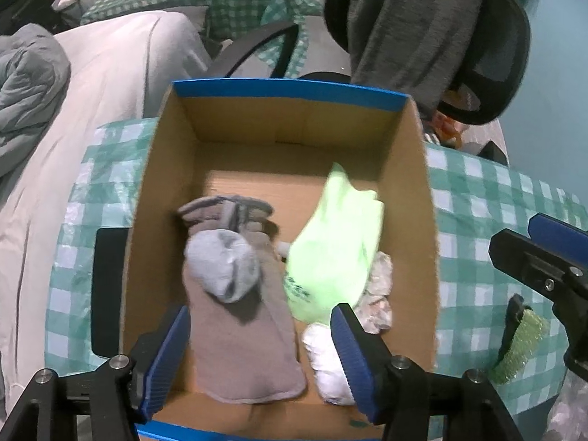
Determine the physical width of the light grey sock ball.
Approx. 2.6 in.

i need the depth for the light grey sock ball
Approx. 8.4 in.

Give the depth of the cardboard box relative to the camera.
Approx. 8.7 in.

